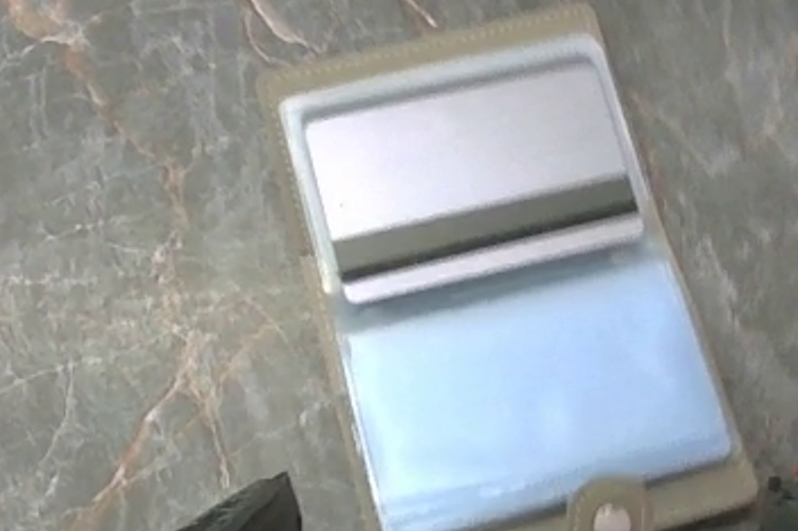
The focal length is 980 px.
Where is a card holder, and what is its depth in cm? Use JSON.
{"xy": [531, 414], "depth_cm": 26.1}
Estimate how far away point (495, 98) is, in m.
0.280
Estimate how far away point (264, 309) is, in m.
0.276
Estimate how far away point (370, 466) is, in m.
0.254
